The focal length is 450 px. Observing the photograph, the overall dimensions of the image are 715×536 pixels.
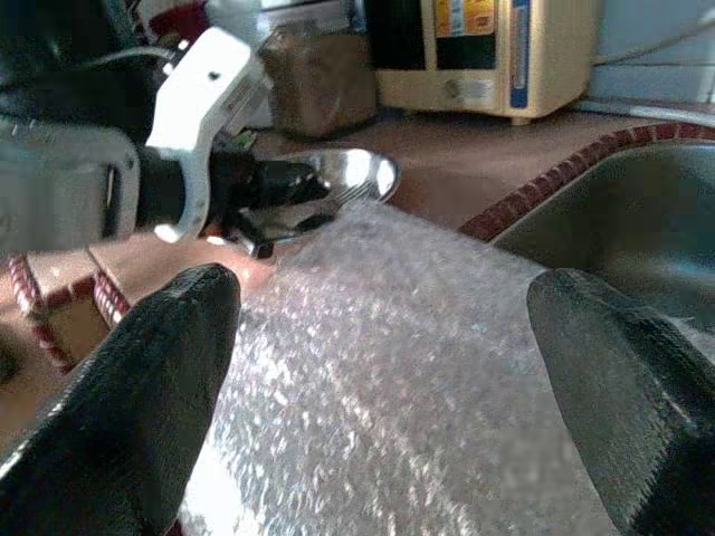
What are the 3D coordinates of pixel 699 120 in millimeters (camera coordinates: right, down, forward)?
(313, -129, 403)

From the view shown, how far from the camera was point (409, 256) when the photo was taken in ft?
0.740

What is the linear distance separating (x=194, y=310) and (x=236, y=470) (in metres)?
0.119

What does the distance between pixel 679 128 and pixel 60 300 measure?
1.805 feet

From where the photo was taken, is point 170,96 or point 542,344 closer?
point 542,344

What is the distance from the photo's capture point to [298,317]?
0.225m

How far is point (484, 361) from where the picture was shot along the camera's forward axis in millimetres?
171

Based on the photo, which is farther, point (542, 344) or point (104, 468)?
point (542, 344)

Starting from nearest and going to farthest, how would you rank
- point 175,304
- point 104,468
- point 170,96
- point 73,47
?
point 104,468 < point 175,304 < point 170,96 < point 73,47

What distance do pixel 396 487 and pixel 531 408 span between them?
0.053 metres

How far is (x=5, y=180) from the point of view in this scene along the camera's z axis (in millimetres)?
186

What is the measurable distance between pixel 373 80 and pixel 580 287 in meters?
0.514

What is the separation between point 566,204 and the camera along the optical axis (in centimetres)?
38.3

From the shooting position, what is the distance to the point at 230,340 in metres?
0.094

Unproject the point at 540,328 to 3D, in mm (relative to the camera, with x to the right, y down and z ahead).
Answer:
(39, 14, 95)

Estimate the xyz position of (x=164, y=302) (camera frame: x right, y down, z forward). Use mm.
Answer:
(-32, 7, 75)

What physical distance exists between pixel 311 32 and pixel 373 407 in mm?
447

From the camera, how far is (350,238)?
0.805ft

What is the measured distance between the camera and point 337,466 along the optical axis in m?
0.158

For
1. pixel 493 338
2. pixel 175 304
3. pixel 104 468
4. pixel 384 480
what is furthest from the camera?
pixel 493 338

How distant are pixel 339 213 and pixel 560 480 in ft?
0.539

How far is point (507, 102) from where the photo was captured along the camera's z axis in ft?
1.451
